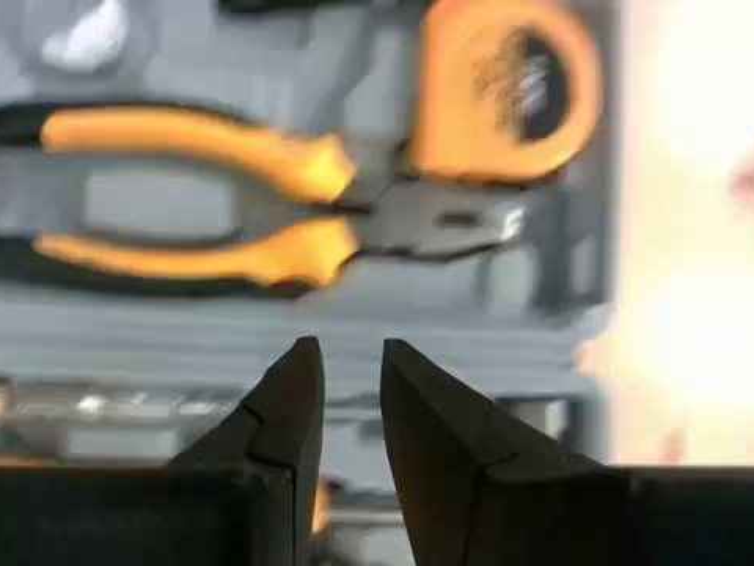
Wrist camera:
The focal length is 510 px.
Counting only the direction the gripper points, the yellow tape measure seen at (506, 87) is ahead of the jaw tips by 3.0 inches.
Laterally, the yellow tape measure seen at (506, 87) lies away from the gripper tips by 1.9 inches right.
